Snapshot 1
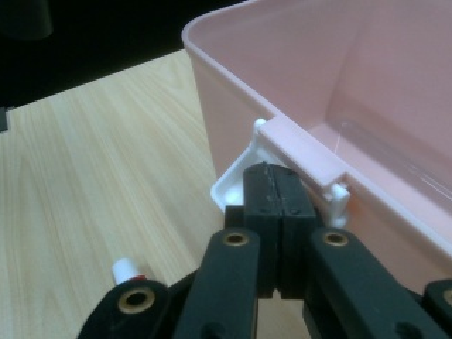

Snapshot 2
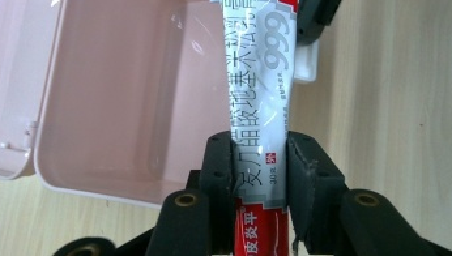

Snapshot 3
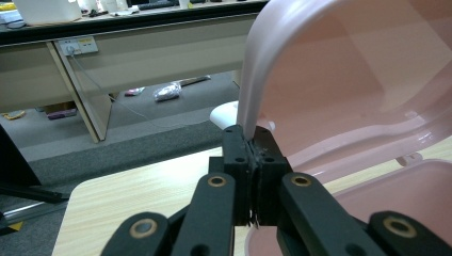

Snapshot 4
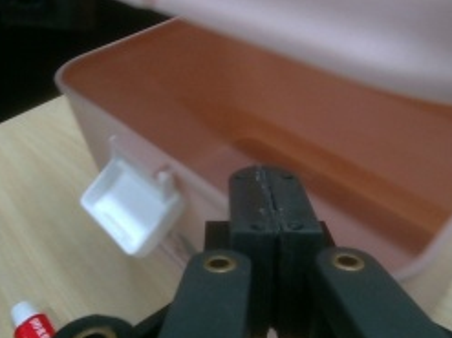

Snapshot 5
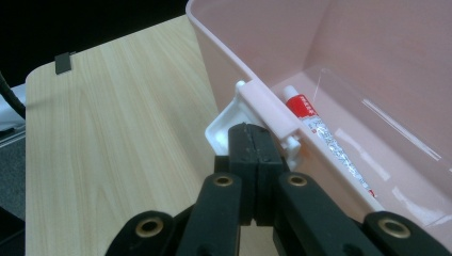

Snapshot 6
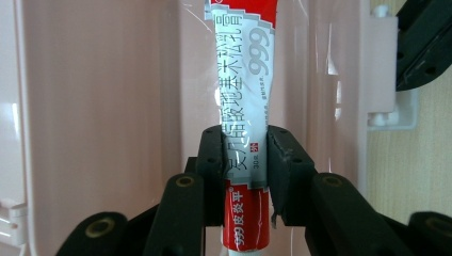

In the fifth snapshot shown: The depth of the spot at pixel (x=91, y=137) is 256mm.
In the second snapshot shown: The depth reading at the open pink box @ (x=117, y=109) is 274mm.
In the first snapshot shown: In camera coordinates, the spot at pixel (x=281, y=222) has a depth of 73mm.
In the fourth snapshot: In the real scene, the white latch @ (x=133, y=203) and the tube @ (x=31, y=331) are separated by 119mm, point to point.
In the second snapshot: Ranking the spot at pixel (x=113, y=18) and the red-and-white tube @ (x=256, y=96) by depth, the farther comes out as the spot at pixel (x=113, y=18).
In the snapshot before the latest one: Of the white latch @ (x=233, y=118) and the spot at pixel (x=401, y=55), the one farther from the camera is the spot at pixel (x=401, y=55).
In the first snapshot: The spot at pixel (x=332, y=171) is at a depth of 87mm.
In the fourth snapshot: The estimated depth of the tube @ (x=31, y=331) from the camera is 222mm.
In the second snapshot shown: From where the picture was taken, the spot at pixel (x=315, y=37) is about 165mm away.
